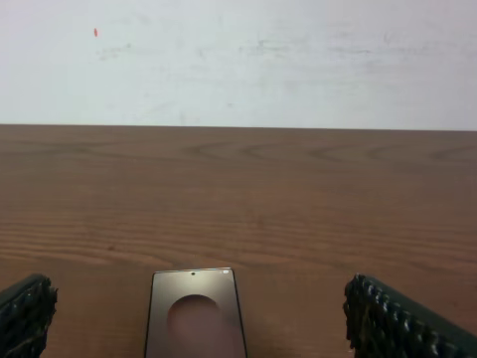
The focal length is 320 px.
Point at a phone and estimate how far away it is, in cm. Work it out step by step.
Position in the image: (194, 324)
Endpoints: (149, 312), (239, 312)
Apparent size = 239 - 149 = 90 px
Physical size ≈ 7.7 cm
Depth = focal length × physical size / apparent size = 320 × 7.7 / 90 = 27.4 cm
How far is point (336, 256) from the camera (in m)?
0.329
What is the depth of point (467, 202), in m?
0.405
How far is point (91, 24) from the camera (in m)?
0.526
